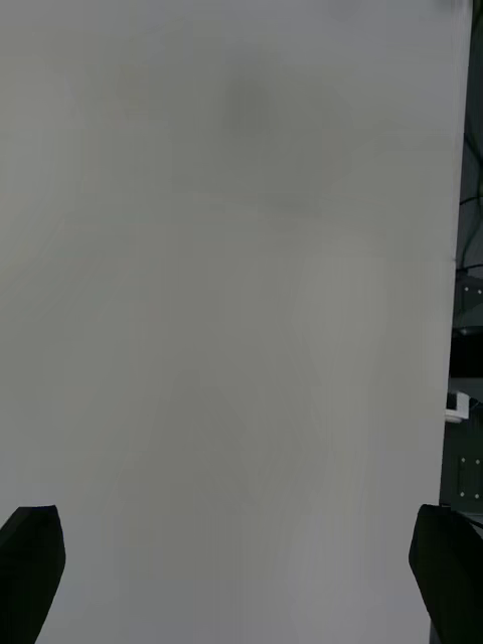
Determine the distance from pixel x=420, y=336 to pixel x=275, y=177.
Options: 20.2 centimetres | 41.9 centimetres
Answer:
20.2 centimetres
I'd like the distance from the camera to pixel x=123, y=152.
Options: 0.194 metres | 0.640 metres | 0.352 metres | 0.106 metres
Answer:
0.352 metres
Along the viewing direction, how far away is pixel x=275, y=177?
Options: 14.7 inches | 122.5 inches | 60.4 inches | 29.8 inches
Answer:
14.7 inches
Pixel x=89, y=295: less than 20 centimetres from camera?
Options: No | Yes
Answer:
No
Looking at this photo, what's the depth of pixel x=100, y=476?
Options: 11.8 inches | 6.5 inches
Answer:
11.8 inches
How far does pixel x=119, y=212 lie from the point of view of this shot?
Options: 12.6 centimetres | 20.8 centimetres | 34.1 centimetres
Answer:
34.1 centimetres
